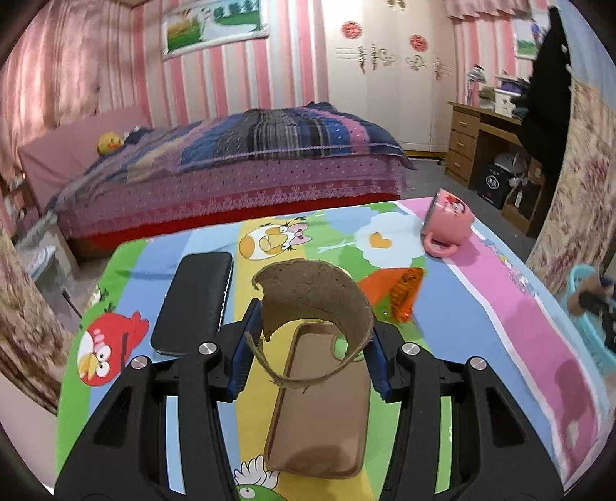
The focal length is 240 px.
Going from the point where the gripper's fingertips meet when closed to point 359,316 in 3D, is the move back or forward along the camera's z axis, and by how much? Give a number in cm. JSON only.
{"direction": "back", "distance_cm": 3.1}

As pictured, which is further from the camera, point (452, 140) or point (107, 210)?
point (452, 140)

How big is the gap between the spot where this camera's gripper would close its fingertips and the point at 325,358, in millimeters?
105

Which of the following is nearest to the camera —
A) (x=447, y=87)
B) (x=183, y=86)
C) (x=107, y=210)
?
(x=107, y=210)

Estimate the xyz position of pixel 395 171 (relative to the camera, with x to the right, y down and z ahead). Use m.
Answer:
(0.396, -0.335, 0.996)

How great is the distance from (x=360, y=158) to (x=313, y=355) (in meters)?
0.931

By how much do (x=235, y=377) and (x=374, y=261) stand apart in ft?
0.883

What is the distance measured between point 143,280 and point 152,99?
3.097m

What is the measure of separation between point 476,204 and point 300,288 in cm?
193.7

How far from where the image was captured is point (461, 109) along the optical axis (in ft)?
4.961

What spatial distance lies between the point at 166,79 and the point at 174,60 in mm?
260

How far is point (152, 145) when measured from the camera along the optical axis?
1312 millimetres

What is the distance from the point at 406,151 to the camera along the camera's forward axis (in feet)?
7.738

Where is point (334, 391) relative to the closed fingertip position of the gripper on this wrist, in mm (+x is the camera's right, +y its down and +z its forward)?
(23, 91, 47)

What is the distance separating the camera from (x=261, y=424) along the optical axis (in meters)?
0.155

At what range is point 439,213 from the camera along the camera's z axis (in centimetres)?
29.6

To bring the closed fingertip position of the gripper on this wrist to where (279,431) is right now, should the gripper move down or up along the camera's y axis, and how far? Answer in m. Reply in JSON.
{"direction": "down", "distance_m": 0.116}

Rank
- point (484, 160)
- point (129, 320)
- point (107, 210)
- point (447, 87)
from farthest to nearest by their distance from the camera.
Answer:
point (447, 87) → point (484, 160) → point (107, 210) → point (129, 320)

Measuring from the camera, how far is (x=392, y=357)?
0.234ft

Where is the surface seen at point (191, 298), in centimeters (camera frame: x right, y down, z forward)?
(-13.7, 6.3, 25.2)

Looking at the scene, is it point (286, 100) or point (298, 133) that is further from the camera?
point (286, 100)

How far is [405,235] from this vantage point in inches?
13.81

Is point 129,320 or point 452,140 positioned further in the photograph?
point 452,140

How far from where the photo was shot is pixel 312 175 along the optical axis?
99.8 cm

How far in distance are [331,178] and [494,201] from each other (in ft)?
4.793

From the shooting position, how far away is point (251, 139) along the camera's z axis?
3.104 ft

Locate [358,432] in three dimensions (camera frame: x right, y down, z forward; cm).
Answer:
(4.0, 14.9, 14.4)
